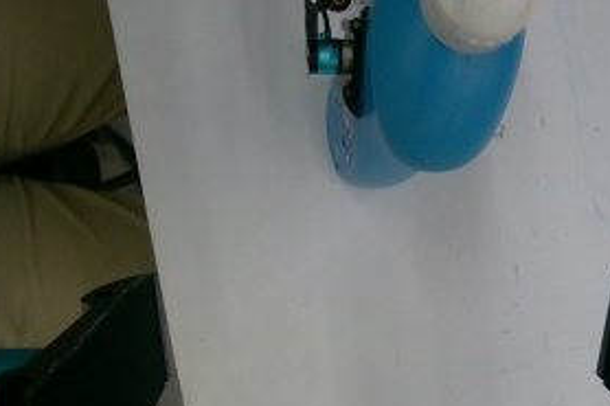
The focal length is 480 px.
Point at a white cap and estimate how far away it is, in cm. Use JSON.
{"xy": [475, 25], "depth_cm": 13.0}
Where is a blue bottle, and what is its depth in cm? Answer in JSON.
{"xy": [439, 73], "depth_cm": 14.6}
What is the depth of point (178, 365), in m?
0.311
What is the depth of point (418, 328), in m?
0.322
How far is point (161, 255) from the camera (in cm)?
31.1
